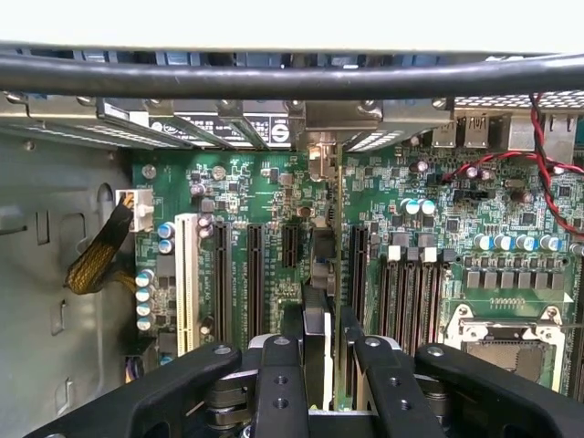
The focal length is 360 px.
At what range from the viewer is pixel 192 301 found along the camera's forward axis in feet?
0.697

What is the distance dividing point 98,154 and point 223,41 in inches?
6.31

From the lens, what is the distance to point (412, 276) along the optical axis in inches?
8.56

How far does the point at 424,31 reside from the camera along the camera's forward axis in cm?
6.0

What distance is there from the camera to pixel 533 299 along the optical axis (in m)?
0.220

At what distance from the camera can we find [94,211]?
191mm

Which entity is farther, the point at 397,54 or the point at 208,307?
the point at 208,307

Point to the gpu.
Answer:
[327,275]

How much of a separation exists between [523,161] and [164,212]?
21.7cm

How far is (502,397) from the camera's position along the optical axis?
0.082m

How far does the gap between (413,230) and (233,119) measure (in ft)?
0.483

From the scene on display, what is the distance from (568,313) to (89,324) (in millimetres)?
281

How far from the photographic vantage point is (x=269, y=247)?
0.219 metres

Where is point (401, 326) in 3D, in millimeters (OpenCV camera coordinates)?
(68, 64, 221)

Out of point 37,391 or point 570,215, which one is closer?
point 37,391

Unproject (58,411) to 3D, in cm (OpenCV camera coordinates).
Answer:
(-10.8, 8.7, 16.4)

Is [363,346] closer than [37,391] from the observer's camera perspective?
Yes

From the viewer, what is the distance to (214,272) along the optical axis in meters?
0.217
